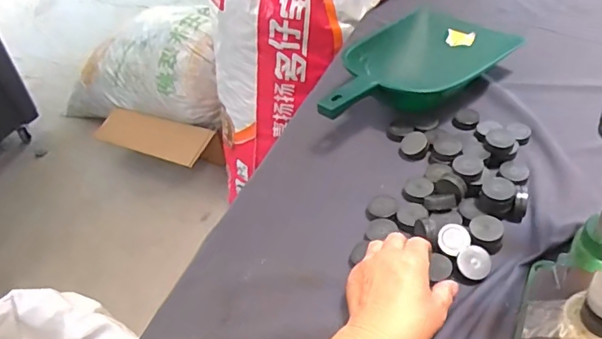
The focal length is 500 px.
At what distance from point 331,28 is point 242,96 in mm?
242

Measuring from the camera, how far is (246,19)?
93.9cm

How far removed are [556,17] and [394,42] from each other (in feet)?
1.054

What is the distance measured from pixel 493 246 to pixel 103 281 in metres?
0.867

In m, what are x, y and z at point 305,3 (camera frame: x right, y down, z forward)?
(0.009, -0.303, 0.905)

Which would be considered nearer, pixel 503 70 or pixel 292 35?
pixel 503 70

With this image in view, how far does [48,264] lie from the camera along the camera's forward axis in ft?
4.763

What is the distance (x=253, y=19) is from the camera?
0.942 meters

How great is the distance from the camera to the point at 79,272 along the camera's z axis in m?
1.076

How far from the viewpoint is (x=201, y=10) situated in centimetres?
138.7

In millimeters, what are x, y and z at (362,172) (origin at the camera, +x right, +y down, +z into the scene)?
(75, 4, 593)

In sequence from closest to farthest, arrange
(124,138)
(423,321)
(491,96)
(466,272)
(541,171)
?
(423,321) → (466,272) → (541,171) → (491,96) → (124,138)

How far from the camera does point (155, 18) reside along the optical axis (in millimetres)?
1458

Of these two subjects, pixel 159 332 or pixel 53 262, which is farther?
pixel 53 262

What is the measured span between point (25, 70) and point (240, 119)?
1413 millimetres

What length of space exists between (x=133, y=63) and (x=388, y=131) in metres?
1.033

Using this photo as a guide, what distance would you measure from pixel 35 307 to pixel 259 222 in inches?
15.57

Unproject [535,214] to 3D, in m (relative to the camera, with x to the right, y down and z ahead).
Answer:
(0.248, 0.047, 0.505)

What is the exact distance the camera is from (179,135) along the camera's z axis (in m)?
1.394

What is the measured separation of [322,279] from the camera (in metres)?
0.483

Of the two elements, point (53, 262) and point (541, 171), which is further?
point (53, 262)

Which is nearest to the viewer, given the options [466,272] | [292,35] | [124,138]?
[466,272]

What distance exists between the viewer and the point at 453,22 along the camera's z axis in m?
0.763
